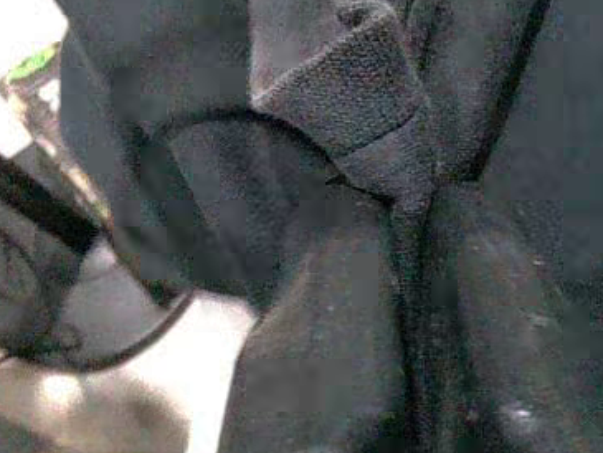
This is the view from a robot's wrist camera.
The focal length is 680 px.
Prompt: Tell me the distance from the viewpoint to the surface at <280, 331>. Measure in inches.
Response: 2.5

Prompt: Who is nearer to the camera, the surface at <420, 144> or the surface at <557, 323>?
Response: surface at <557, 323>

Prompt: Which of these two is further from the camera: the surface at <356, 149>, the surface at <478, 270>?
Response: surface at <356, 149>

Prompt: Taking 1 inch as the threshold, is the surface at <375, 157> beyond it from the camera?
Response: yep

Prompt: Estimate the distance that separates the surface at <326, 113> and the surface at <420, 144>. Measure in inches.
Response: 0.5

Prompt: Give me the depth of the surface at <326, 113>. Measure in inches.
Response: 3.4

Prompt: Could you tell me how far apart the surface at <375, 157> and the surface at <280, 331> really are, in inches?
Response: 1.3

